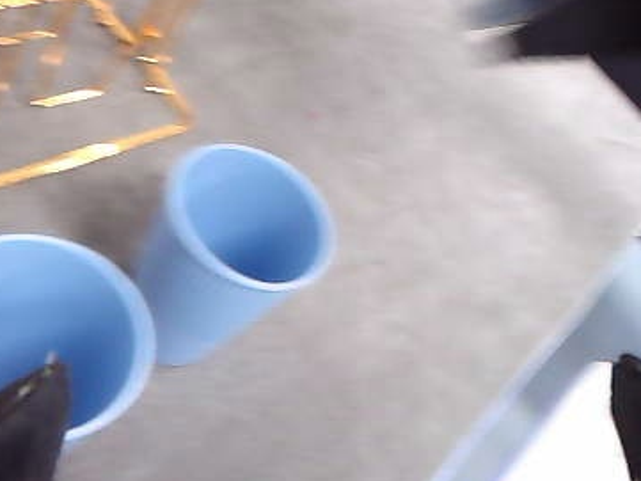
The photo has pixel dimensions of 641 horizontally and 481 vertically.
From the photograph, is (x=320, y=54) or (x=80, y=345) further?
(x=320, y=54)

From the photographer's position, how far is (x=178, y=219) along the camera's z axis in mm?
363

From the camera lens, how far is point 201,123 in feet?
1.833

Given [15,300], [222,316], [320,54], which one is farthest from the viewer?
[320,54]

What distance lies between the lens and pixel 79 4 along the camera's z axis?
565 millimetres

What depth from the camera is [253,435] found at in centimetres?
43.9

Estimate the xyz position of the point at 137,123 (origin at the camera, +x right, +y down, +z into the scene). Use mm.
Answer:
(-119, -77, 529)

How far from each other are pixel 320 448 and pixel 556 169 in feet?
1.368

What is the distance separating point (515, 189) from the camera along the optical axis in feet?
2.309

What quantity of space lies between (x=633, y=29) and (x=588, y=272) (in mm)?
407

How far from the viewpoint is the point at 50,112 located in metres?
0.498

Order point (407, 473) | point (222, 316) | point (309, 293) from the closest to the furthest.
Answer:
point (222, 316)
point (407, 473)
point (309, 293)

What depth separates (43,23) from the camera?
53.9cm

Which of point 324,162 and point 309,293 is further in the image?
point 324,162

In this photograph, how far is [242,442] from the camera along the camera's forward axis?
43.3 centimetres

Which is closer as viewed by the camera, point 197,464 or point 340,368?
point 197,464

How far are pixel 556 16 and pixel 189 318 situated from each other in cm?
21.5

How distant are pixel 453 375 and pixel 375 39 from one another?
0.336 m

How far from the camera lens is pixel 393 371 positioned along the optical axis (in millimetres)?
512

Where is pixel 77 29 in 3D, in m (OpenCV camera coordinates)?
(-0.165, -0.144, 0.550)

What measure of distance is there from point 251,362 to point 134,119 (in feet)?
0.598

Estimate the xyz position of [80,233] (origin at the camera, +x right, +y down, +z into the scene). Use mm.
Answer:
(-135, -4, 459)

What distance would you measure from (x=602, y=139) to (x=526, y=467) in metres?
0.433
